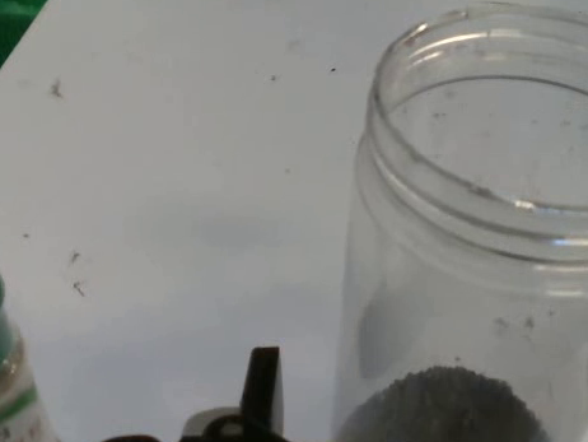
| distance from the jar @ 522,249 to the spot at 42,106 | 359 mm. |
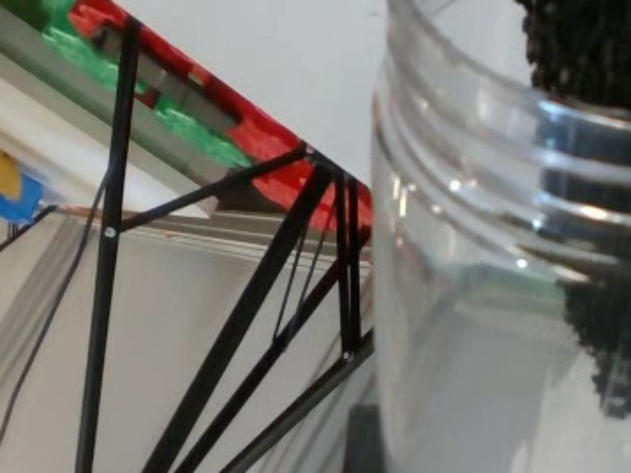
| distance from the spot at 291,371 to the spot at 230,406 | 365 mm. |
